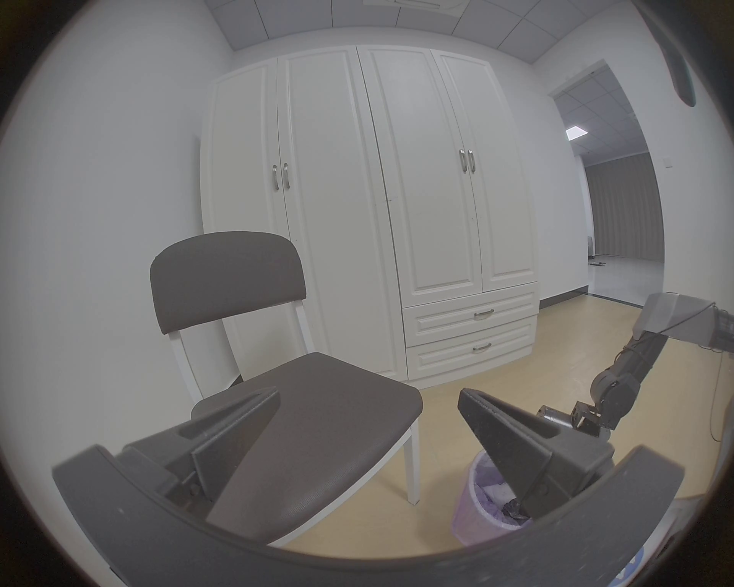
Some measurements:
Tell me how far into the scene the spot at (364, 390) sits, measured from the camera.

Looks like 351 millimetres.

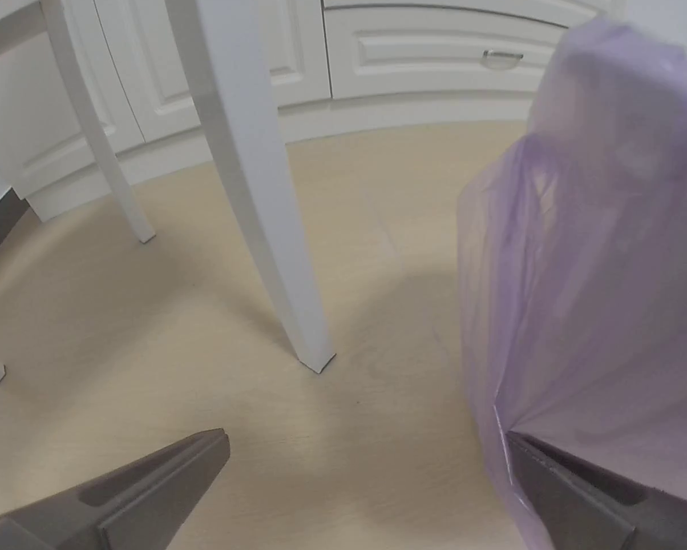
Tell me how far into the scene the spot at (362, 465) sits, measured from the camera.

Looks like 197 millimetres.

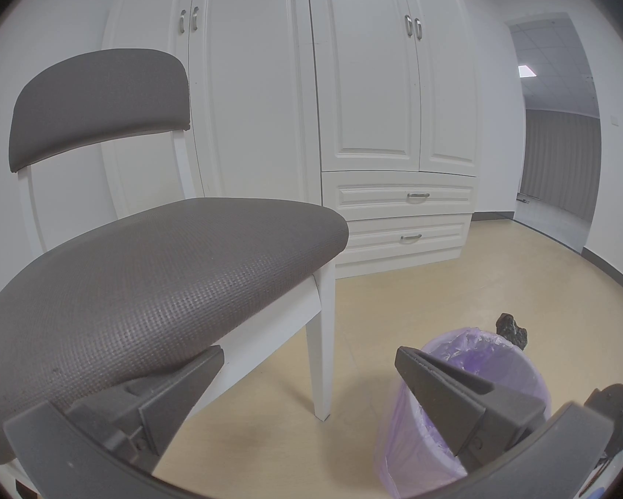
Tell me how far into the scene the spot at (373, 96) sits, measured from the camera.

Looks like 532 millimetres.

